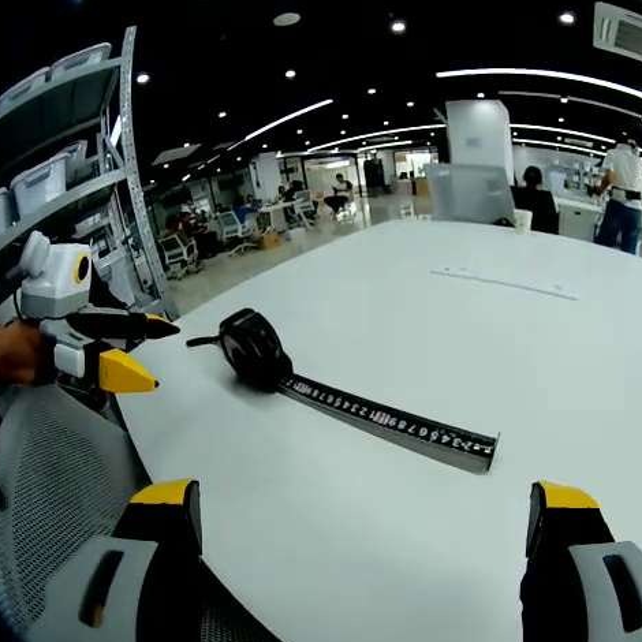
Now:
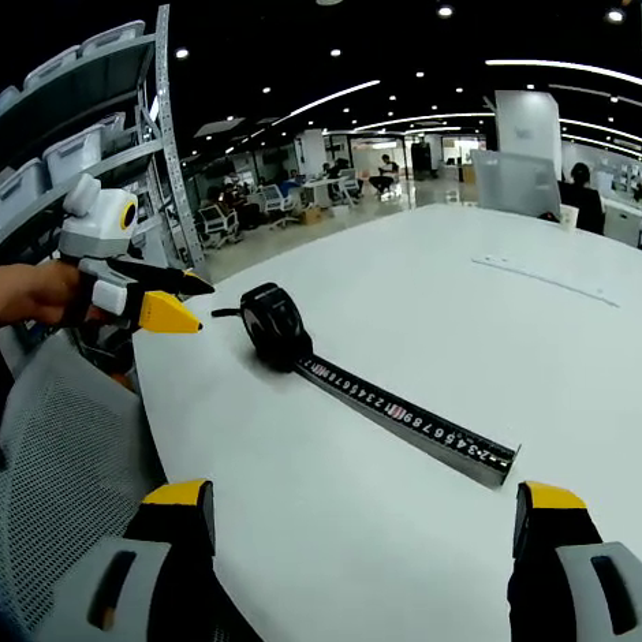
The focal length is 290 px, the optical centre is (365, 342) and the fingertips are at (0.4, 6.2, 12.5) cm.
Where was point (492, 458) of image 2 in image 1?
[476, 447]
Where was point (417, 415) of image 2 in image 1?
[401, 419]
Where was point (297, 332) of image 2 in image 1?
[277, 354]
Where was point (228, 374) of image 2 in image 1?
[211, 400]
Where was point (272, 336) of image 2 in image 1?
[254, 359]
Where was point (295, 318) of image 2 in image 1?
[275, 341]
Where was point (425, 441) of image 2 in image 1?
[411, 441]
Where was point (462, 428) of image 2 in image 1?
[444, 424]
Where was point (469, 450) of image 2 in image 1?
[453, 443]
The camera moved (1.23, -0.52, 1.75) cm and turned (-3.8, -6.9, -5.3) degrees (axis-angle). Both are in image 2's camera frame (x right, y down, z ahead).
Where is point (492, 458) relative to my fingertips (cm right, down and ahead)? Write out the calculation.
In image 1: (476, 447)
Lens distortion: too large to triangulate
Estimated depth ≈ 17.9 cm
Right of the camera ≈ 9.0 cm
Down from the camera ≈ 8.2 cm
Offset = (right, down, depth) - fingertips = (9.0, 8.2, 17.9) - (0.4, 6.2, 12.5) = (8.6, 2.0, 5.4) cm
Between the fingers? no
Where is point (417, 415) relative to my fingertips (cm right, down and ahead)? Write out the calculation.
In image 1: (401, 419)
Lens distortion: too large to triangulate
Estimated depth ≈ 22.6 cm
Right of the camera ≈ 4.2 cm
Down from the camera ≈ 5.9 cm
Offset = (right, down, depth) - fingertips = (4.2, 5.9, 22.6) - (0.4, 6.2, 12.5) = (3.8, -0.3, 10.1) cm
Between the fingers? no
